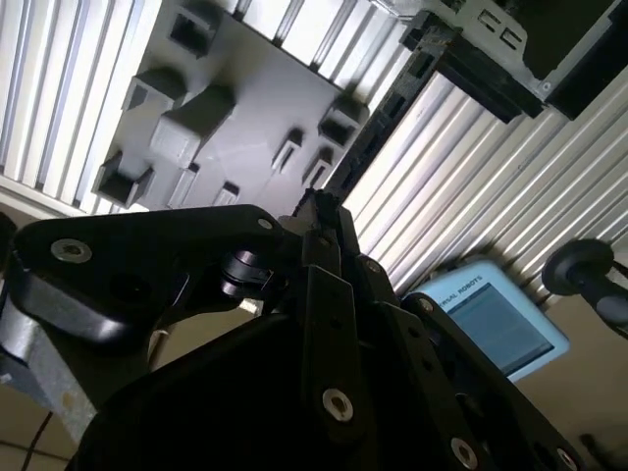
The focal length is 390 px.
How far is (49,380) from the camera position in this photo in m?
0.066

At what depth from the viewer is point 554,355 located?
50.4 centimetres

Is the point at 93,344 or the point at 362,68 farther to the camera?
the point at 362,68

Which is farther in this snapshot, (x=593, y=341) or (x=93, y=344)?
(x=593, y=341)

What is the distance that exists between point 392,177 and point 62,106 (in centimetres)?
33.9

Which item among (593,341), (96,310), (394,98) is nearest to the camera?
(96,310)

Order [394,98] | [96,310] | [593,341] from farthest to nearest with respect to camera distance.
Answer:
1. [593,341]
2. [394,98]
3. [96,310]

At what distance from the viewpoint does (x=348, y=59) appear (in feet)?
1.164

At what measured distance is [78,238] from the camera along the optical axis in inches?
2.93

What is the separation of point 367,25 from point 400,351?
334 mm

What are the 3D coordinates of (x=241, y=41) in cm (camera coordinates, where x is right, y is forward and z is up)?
(-6.3, 34.4, 17.2)

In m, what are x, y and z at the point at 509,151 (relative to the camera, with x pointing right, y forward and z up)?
(0.203, 0.397, 0.086)

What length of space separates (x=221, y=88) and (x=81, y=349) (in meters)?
0.340

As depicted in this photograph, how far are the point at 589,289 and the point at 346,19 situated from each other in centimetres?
39.1

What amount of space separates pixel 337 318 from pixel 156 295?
0.120ft

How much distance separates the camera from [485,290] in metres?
0.448

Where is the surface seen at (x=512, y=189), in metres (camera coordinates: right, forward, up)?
(0.217, 0.419, 0.049)

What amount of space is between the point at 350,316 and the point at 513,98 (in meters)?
0.203

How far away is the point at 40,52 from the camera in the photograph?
353 millimetres

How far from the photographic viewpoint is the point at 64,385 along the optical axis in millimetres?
63

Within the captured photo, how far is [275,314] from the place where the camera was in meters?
0.089

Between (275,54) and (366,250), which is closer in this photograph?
(275,54)

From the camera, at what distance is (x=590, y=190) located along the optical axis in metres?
0.419
